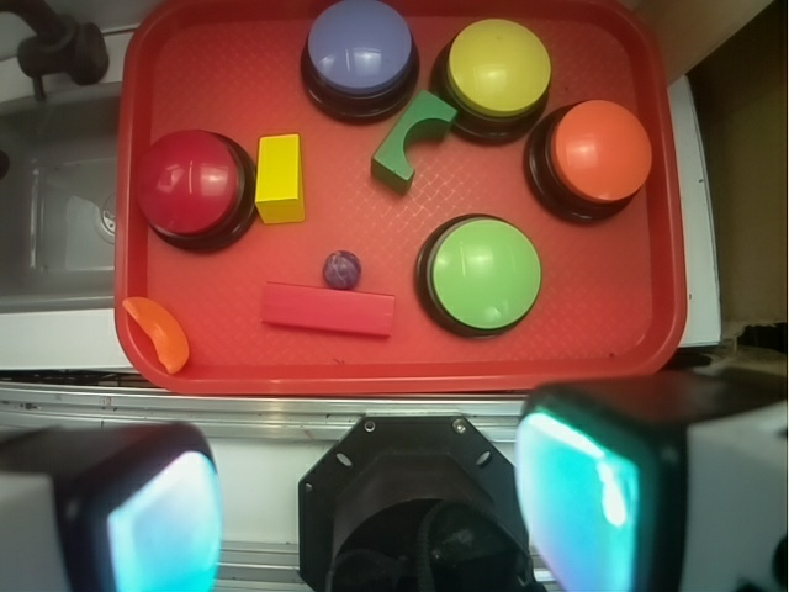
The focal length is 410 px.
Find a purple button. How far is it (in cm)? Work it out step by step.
Position in the image: (359, 48)
Endpoints: (302, 59), (417, 59)
Apparent span = 417 - 302 = 115 px
True span: about 8.0 cm
Distance from the camera = focal length * true span / apparent span = 410 * 8.0 / 115 = 28.5 cm
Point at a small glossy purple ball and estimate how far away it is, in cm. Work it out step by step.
Position in the image: (342, 269)
Endpoints: (342, 250), (342, 289)
Apparent span = 289 - 250 = 39 px
True span: about 2.5 cm
Distance from the camera = focal length * true span / apparent span = 410 * 2.5 / 39 = 26.3 cm
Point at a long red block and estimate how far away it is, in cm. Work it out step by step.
Position in the image: (329, 308)
Endpoints: (263, 302), (394, 317)
Apparent span = sqrt((394 - 263)^2 + (317 - 302)^2) = 132 px
True span: about 9.0 cm
Distance from the camera = focal length * true span / apparent span = 410 * 9.0 / 132 = 28.0 cm
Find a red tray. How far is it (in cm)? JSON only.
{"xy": [615, 334], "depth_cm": 29.3}
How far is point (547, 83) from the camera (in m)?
0.266
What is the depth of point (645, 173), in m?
0.270
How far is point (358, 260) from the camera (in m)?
0.277
